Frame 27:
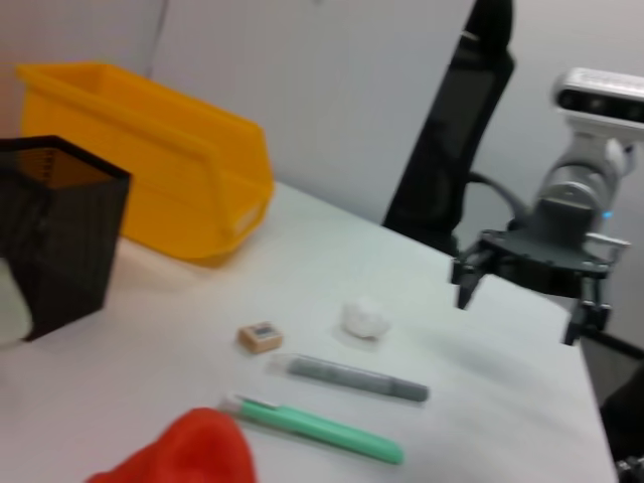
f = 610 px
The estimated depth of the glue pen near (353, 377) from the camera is 468 mm.
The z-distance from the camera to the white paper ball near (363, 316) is 538 mm.
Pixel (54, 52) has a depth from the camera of 651 mm.
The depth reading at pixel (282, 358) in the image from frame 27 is 474 mm.
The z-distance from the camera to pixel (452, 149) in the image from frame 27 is 1863 mm.
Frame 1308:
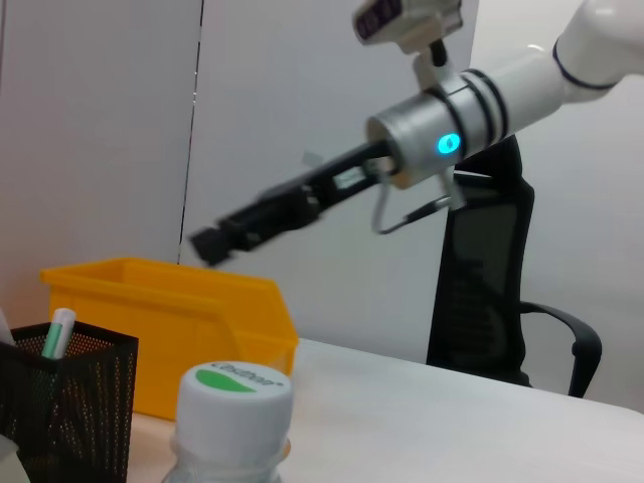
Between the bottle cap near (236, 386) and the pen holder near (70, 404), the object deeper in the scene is the pen holder.
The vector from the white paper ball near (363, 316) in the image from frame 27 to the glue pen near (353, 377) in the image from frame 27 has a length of 81 mm.
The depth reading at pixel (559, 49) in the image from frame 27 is 2294 mm.
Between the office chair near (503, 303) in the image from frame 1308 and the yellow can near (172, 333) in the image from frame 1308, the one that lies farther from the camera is the office chair.
